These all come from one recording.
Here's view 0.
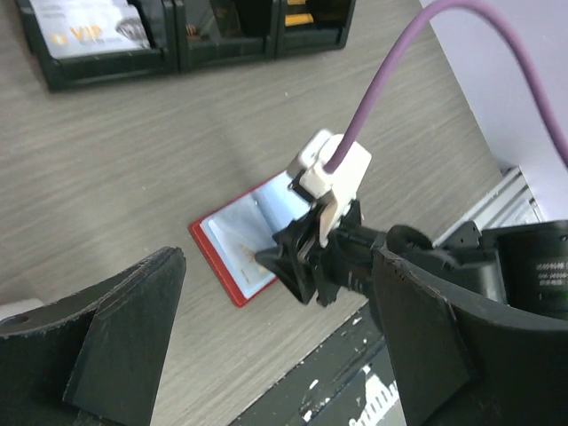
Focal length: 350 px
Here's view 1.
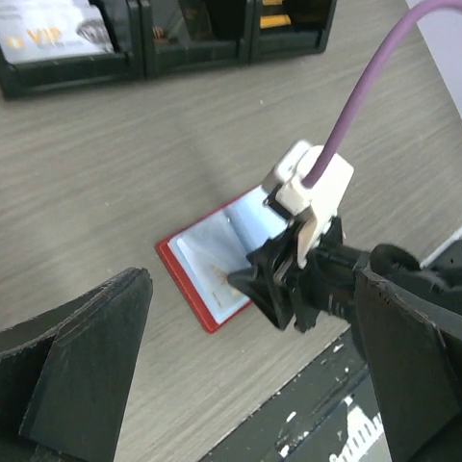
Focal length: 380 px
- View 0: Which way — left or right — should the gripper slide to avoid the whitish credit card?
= right
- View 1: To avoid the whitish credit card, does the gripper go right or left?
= right
